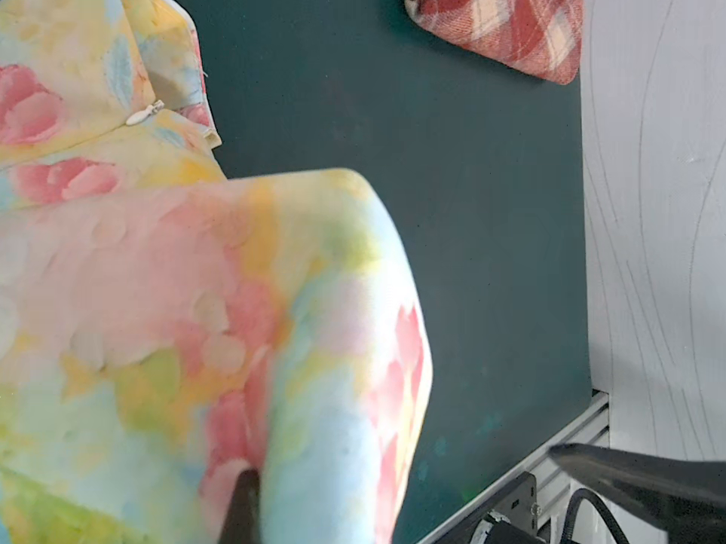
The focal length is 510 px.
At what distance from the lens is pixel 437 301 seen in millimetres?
473

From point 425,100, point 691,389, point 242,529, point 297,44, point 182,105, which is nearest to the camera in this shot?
point 242,529

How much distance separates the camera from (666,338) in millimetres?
682

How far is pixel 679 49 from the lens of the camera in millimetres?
602

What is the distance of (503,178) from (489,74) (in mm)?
96

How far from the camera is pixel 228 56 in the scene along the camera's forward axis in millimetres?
294

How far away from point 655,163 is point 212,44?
548 mm

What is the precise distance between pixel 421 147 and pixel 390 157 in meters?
0.039

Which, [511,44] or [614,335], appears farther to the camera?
[614,335]

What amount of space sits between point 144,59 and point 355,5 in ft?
0.613

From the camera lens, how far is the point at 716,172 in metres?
0.612

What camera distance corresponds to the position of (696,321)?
659 mm

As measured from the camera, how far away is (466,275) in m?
0.501

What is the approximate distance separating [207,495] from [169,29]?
0.760ft

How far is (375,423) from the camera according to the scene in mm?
87

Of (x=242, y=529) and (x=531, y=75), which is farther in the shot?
(x=531, y=75)

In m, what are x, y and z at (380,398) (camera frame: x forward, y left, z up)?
(0.089, -0.002, -0.019)

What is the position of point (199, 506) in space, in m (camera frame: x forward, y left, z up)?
(0.105, 0.035, -0.045)

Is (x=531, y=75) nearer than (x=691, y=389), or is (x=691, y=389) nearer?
(x=531, y=75)

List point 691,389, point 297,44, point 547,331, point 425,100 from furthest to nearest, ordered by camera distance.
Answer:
point 691,389, point 547,331, point 425,100, point 297,44

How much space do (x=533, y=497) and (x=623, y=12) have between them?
0.520 metres

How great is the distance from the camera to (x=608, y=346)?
2.376 feet

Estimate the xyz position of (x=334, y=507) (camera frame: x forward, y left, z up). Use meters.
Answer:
(0.077, 0.005, -0.032)
